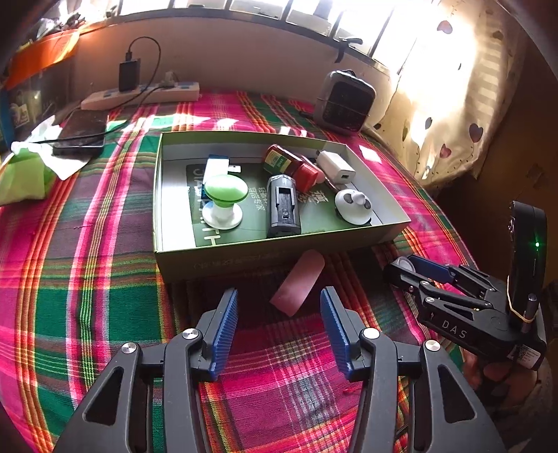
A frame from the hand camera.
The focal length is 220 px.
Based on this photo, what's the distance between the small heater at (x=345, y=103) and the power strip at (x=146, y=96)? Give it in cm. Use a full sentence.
The Euclidean distance from the small heater at (x=345, y=103) to the power strip at (x=146, y=96) measures 38.4 cm.
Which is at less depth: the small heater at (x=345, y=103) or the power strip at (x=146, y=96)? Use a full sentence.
Of the two, the small heater at (x=345, y=103) and the power strip at (x=146, y=96), the one nearest the camera is the power strip.
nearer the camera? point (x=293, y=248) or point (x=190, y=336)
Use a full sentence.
Of point (x=293, y=248) and point (x=190, y=336), the shallower in depth is point (x=190, y=336).
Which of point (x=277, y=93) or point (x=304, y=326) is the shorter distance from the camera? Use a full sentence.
From the camera's viewpoint, the closer of point (x=277, y=93) and point (x=304, y=326) is point (x=304, y=326).
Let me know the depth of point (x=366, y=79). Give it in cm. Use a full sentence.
The distance from the camera to point (x=366, y=79) is 48.4 cm.
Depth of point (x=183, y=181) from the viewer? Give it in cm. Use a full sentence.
Point (x=183, y=181) lies at roughly 18.9 cm from the camera.
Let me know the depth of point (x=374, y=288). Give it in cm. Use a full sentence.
The estimated depth of point (x=374, y=288) from the camera is 18.0 cm.
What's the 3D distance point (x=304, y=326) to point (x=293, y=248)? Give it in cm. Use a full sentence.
A straight line from point (x=304, y=326) to point (x=293, y=248) would be 5.6 cm long.
